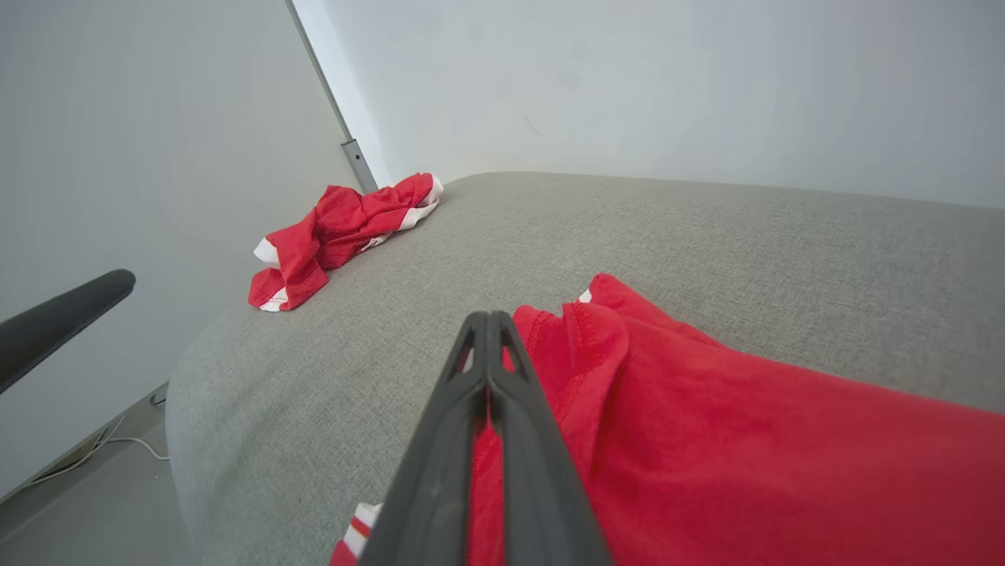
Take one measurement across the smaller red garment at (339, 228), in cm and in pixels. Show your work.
Actual size ≈ 22.9 cm
Edge pixels: (250, 289), (418, 174)
Size in the image = √((418 - 250)² + (289 - 174)²) = 204 px
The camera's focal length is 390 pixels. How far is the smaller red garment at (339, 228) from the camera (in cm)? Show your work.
Depth = focal length × actual size / size in the image = 390 × 22.9 / 204 = 43.8 cm
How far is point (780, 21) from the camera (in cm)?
36.4
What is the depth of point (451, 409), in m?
0.072
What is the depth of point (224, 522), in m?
0.198
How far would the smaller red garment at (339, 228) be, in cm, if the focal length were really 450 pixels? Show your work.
Depth = focal length × actual size / size in the image = 450 × 22.9 / 204 = 50.5 cm
